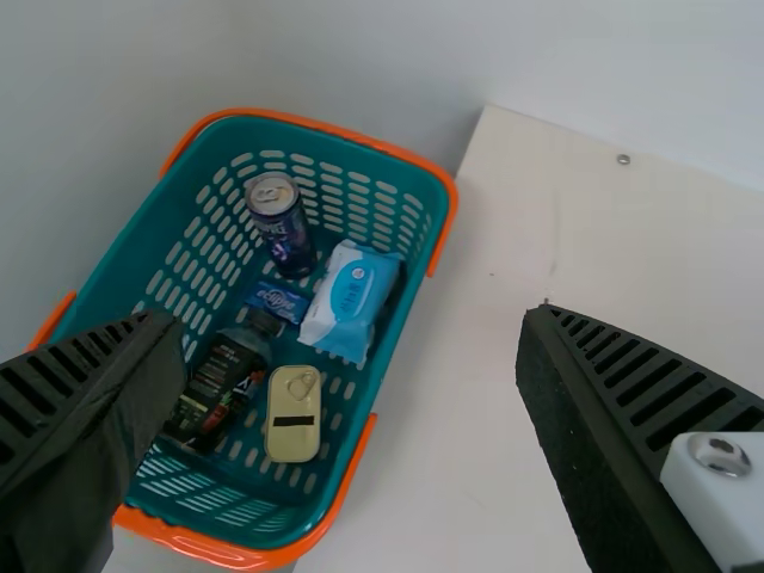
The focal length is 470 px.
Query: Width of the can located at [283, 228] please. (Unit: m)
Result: 0.051 m
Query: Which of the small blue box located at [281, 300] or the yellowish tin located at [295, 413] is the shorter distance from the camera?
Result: The yellowish tin
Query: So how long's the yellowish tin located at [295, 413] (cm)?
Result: 9.9 cm
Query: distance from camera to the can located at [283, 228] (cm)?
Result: 49.1 cm
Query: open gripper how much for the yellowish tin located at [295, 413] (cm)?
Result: 5.6 cm
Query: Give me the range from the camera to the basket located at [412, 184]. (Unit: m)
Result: 0.482 m
